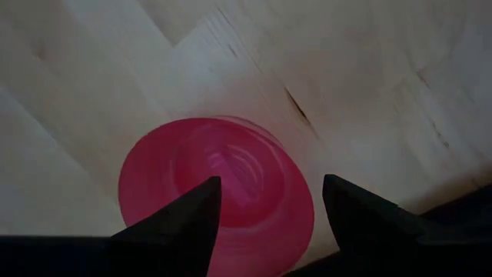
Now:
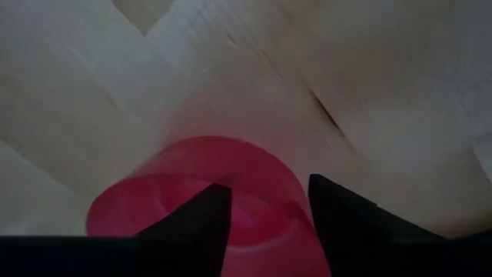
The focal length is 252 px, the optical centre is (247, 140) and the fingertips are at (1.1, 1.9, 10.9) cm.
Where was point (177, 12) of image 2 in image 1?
[198, 31]
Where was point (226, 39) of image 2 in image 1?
[227, 49]
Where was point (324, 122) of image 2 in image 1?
[295, 112]
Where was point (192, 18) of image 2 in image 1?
[207, 36]
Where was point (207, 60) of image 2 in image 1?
[214, 64]
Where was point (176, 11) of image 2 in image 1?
[197, 31]
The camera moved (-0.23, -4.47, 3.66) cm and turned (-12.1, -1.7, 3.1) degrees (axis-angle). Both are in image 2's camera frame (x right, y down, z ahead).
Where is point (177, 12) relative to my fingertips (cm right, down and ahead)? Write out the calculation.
Same point in image 1: (198, 31)
Lens distortion: small
Without the rotation = (198, 31) rotated by (12.1, 1.7, -3.1) degrees = (192, -36)
Disparity in y = -36 - 12 = -48 px
Pixels from centre = -36 - 140 = -176 px
Depth = (focal length * move down - pixels from centre * move ahead) / disparity = (252 * (-4.47) - (-176) * 3.66) / (-48) = (-1126.44 - (-644.16)) / (-48) = -482.28 / (-48) = 10.0 cm
Right of the camera = (x - centre x) * depth / focal length = (177 - 247) * 10.0 / 252 = -2.8 cm
Down from the camera = (y - centre y) * depth / focal length = (12 - 140) * 10.0 / 252 = -5.1 cm
Offset = (right, down, depth) - fingertips = (-2.8, -5.1, 10.0) - (1.1, 1.9, 10.9) = (-3.9, -7.0, -0.9) cm
Would the fingertips close on that exact spot? no
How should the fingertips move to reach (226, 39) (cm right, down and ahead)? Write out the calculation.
Same point in image 1: (227, 49)
Lens distortion: small
Without the rotation = (227, 49) rotated by (12.1, 1.7, -3.1) degrees = (226, -16)
Disparity in y = -16 - 39 = -55 px
Pixels from centre = -16 - 140 = -156 px
Depth = (focal length * move down - pixels from centre * move ahead) / disparity = (252 * (-4.47) - (-156) * 3.66) / (-55) = (-1126.44 - (-570.96)) / (-55) = -555.48 / (-55) = 10.1 cm
Right of the camera = (x - centre x) * depth / focal length = (226 - 247) * 10.1 / 252 = -0.8 cm
Down from the camera = (y - centre y) * depth / focal length = (39 - 140) * 10.1 / 252 = -4.0 cm
Offset = (right, down, depth) - fingertips = (-0.8, -4.0, 10.1) - (1.1, 1.9, 10.9) = (-1.9, -5.9, -0.8) cm
Would the fingertips close on that exact spot? no
